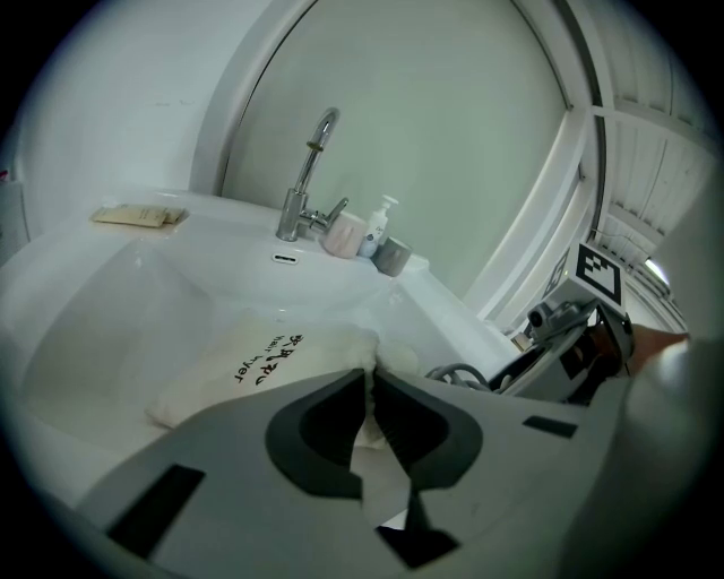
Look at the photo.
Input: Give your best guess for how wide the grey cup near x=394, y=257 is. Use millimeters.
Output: Around 88 millimeters across.
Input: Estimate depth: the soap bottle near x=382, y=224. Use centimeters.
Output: Looks like 41.6 centimeters.
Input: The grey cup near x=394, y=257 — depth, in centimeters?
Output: Close to 44.8 centimeters.
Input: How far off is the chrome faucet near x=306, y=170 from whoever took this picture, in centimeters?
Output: Maybe 27.9 centimeters.
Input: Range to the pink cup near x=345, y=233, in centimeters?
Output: Approximately 35.3 centimeters.
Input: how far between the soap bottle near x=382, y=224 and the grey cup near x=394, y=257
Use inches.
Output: I'd say 3.6 inches.
